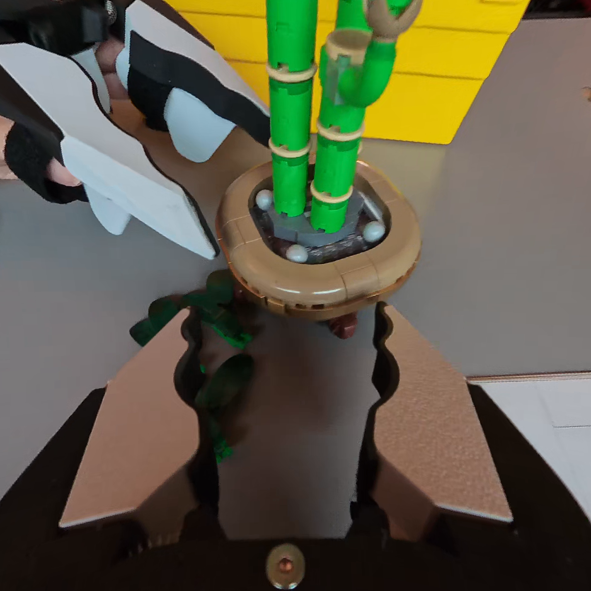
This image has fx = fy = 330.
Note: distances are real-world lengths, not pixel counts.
how far apart the spot at (140, 315) and the spot at (322, 424)
Answer:
Approximately 0.121 meters
Please report the distance between the lens and the spot at (254, 529).
Answer:
Approximately 0.131 meters
distance camera the spot at (180, 493)
Answer:
Approximately 0.063 meters
From the camera, how far is the spot at (495, 36)?
Answer:
Approximately 0.229 meters
which one is more distant the spot at (329, 527) or the spot at (322, 424)
Answer:
The spot at (322, 424)
The spot at (140, 315) vs the spot at (272, 524): is the first one nearer the camera? (Y/N)
Answer:
N
